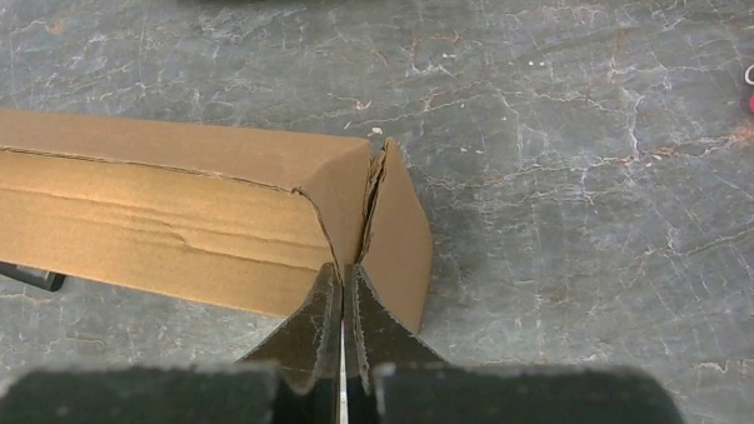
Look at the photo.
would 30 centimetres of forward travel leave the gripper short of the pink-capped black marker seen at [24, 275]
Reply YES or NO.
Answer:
NO
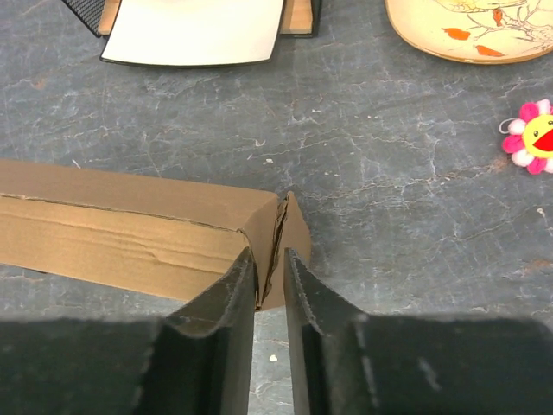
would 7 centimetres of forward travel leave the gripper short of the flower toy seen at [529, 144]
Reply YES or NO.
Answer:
YES
